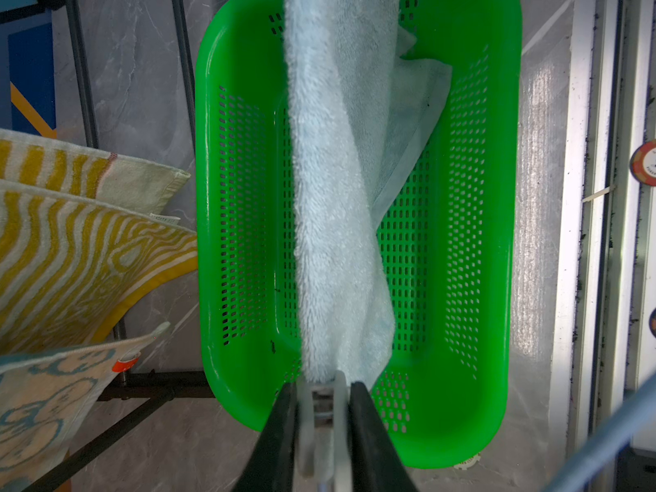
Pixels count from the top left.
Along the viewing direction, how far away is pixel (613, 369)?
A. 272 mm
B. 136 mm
A.

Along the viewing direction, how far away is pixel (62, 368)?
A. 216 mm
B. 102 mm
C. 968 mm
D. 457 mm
A.

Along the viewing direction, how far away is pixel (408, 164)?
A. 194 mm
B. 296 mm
B.

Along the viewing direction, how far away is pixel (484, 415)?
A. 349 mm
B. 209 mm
B.

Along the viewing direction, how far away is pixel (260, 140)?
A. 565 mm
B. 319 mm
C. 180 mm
B.

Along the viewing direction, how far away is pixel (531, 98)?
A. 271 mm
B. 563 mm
A.

